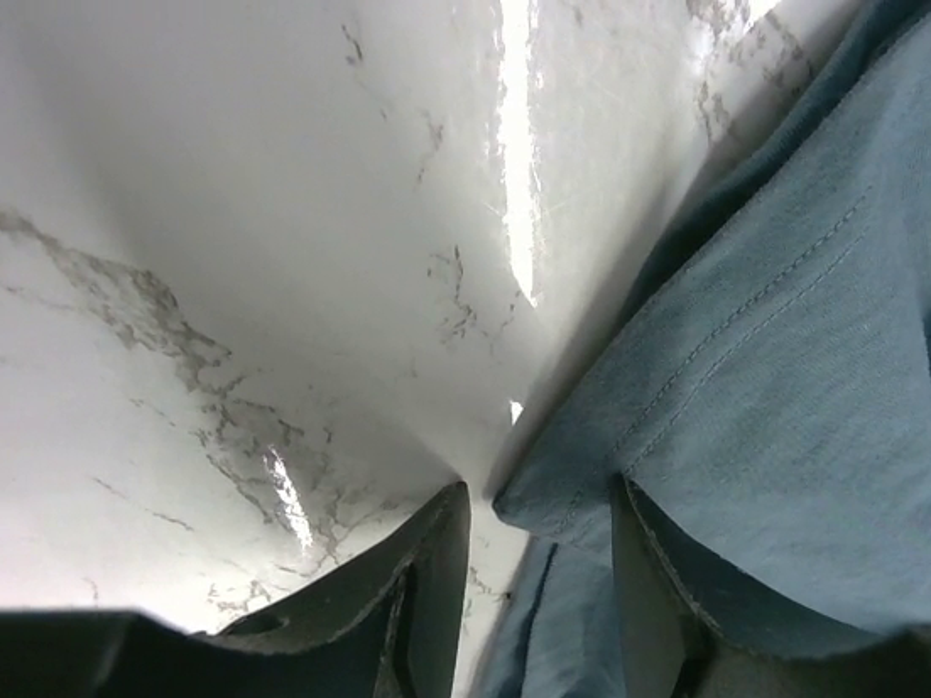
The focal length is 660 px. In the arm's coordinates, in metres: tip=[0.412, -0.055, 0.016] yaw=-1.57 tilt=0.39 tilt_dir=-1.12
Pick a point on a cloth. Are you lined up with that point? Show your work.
Cloth: pixel (832, 379)
Spot straight below the gripper: (532, 491)
Error right in the image ≈ 0.060 m
Error up in the image ≈ 0.027 m
Image right, in the arm's axes = (cos(yaw), sin(yaw)) = (cos(-1.57), sin(-1.57)) = (0.001, -1.000)
Image up, in the arm's axes = (-sin(yaw), cos(yaw)) = (1.000, 0.001)
Move = error right × image right + error up × image up = 0.060 × (0.001, -1.000) + 0.027 × (1.000, 0.001) = (0.027, -0.060) m
Target = tip + move = (0.412, -0.055) + (0.027, -0.060) = (0.439, -0.115) m
Distance to move = √(0.027² + (-0.060)²) = 0.066 m
Lined up (within 0.02 m)? 0.066 ≥ 0.02, so no
